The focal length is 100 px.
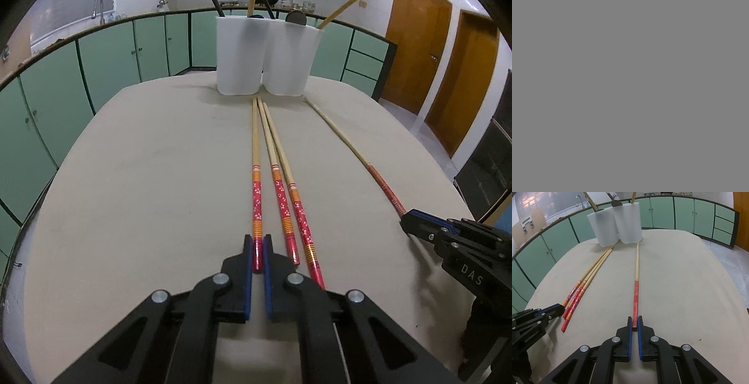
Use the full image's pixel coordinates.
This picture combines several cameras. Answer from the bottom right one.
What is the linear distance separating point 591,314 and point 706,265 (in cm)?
23.1

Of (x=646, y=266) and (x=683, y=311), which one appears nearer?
(x=683, y=311)

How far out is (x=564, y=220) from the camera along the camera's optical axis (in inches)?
35.97

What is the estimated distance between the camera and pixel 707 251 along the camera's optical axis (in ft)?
0.661

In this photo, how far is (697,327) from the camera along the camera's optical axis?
9.8 cm

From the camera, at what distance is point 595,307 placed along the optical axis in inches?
5.96

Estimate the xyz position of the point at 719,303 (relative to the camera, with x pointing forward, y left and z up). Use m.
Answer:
(0.108, -0.130, -0.022)

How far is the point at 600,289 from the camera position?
17.7 centimetres

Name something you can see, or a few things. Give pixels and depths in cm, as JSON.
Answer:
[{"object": "lone chopstick", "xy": [636, 286], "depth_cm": 15.9}]

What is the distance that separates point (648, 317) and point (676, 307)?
0.130 ft

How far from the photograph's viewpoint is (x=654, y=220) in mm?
1728

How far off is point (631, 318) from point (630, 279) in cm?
7.8

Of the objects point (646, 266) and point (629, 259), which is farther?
point (629, 259)

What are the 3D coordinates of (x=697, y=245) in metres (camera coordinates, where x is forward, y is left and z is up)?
(0.227, -0.185, 0.122)

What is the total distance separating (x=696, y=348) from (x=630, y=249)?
25.7 centimetres

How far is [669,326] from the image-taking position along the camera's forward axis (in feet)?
0.356

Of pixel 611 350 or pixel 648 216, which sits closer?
pixel 611 350

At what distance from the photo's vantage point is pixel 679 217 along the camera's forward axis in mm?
1385
